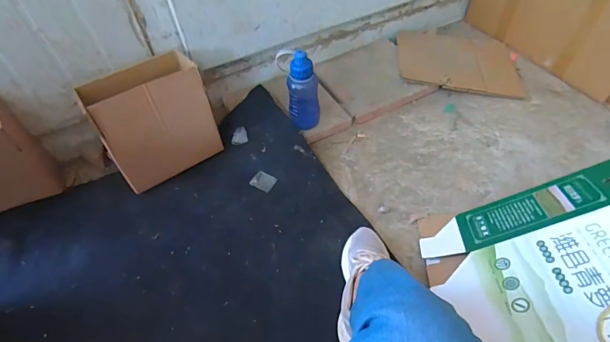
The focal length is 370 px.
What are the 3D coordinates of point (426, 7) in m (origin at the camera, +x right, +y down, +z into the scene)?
(0.409, -0.549, 1.232)

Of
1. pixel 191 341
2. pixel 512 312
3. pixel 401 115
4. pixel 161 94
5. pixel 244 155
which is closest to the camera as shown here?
pixel 512 312

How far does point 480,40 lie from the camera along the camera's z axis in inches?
48.68

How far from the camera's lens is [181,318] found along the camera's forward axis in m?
0.738

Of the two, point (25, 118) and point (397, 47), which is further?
point (397, 47)

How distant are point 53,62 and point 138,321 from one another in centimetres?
60.4

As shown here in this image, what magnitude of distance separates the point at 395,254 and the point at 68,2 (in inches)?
34.16

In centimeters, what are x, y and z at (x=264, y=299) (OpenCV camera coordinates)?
(-8.2, 26.2, 74.8)

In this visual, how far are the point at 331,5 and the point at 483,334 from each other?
2.823ft

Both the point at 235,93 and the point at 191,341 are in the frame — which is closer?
the point at 191,341

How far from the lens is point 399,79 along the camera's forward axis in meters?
1.094

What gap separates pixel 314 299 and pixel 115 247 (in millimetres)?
468

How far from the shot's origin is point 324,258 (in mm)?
799

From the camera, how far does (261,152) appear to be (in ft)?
3.155

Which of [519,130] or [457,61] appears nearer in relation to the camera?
[519,130]

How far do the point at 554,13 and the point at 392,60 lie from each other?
46.7 centimetres

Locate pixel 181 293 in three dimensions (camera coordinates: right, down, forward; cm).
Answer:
(-25.8, 25.7, 76.7)

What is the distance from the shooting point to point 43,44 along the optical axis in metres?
0.794

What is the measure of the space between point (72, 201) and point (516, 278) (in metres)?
0.990

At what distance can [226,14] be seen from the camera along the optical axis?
888 millimetres

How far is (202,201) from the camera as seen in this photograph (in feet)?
2.988

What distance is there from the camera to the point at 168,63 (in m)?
0.895

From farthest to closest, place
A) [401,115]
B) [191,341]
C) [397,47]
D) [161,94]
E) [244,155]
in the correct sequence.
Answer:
[397,47]
[401,115]
[244,155]
[161,94]
[191,341]
